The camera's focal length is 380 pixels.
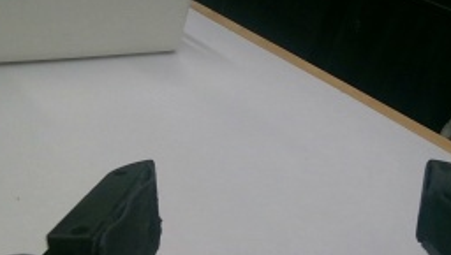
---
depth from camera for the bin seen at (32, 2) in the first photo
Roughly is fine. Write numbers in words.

thirty-two centimetres

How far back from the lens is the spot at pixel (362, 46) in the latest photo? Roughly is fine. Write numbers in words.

one hundred sixty centimetres

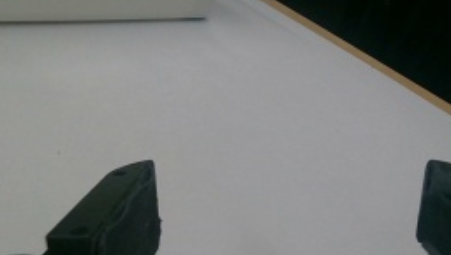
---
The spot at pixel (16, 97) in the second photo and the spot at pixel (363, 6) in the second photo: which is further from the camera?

the spot at pixel (363, 6) in the second photo

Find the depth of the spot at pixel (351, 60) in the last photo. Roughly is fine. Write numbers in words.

forty-eight centimetres

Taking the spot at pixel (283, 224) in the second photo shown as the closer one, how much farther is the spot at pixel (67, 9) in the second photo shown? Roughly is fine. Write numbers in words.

thirteen centimetres

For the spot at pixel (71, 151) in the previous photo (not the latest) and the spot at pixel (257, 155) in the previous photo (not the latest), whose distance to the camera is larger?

the spot at pixel (257, 155) in the previous photo (not the latest)

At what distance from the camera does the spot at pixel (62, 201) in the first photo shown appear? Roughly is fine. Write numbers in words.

twenty-two centimetres

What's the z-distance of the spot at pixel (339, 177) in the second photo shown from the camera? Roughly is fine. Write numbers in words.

twenty-seven centimetres

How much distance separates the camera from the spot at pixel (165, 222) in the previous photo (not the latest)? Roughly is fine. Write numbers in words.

twenty-two centimetres

